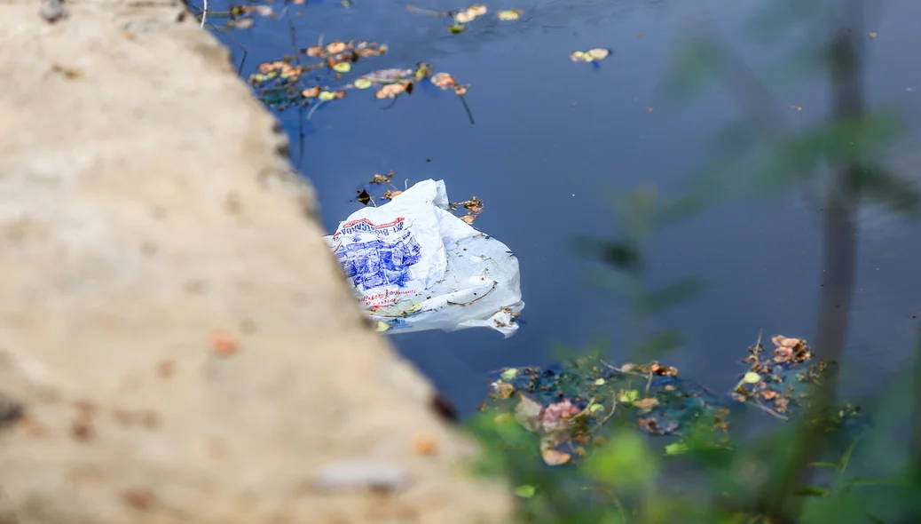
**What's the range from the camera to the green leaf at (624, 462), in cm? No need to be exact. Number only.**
150

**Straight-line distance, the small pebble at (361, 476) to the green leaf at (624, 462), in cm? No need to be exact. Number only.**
34

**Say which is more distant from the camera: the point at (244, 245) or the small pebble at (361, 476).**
point at (244, 245)

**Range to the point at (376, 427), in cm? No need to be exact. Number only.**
165

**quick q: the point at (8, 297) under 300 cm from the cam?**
yes

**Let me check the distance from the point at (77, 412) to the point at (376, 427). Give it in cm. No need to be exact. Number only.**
42

